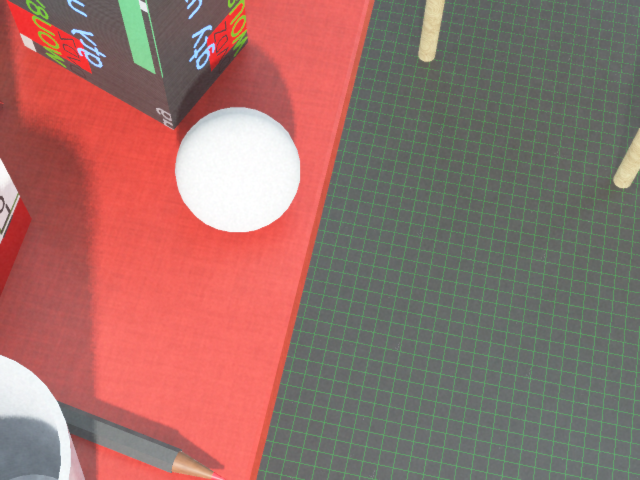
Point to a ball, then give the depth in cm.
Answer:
[237,169], 42.8 cm

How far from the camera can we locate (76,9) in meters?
0.46

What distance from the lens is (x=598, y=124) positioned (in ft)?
5.28

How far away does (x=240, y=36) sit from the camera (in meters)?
0.51

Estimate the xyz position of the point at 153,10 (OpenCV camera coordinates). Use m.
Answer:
(-0.070, -0.097, 0.423)

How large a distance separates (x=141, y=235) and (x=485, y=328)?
1035 millimetres

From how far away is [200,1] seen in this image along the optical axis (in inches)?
17.93

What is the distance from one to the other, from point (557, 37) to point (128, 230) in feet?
4.44

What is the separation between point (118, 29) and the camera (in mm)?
447

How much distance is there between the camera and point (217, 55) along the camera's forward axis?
500mm

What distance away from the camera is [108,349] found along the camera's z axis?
0.45 meters

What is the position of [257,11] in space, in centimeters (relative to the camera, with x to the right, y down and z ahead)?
(-3.3, -12.2, 53.5)

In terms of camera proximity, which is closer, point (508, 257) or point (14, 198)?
point (14, 198)

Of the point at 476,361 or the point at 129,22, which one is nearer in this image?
the point at 129,22

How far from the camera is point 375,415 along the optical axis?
4.552 feet

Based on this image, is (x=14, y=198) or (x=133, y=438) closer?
(x=133, y=438)

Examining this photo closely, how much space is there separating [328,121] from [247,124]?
77 millimetres
